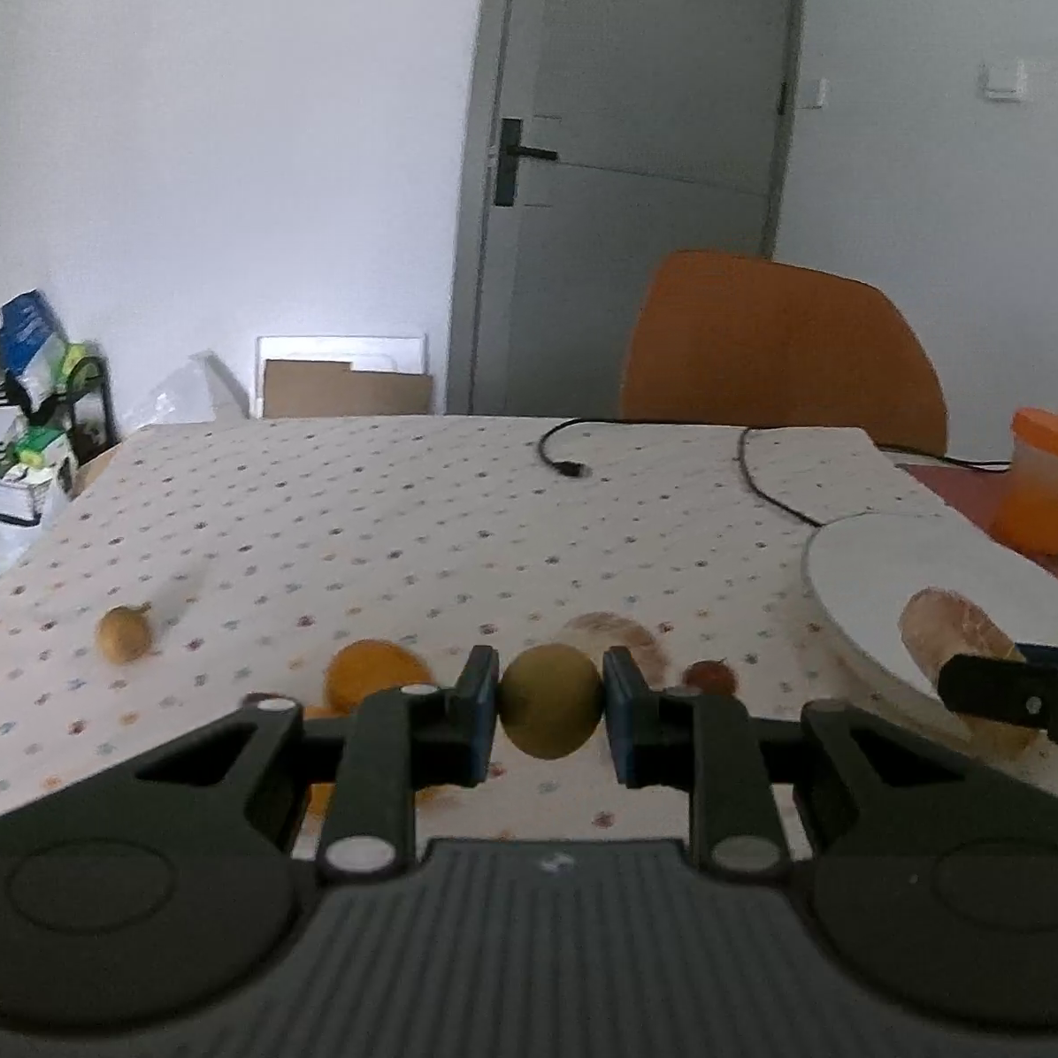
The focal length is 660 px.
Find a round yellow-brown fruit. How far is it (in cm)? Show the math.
Position in the image: (549, 691)
Edges: (550, 644), (550, 759)
Span in pixels = 759 - 644 = 115 px
Real span ≈ 2.6 cm
Depth = focal length × real span / span in pixels = 660 × 2.6 / 115 = 14.9 cm
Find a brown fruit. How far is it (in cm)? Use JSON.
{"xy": [121, 635], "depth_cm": 24.4}
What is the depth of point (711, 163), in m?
1.602
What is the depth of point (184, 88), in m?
1.251
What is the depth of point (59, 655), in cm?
24.4
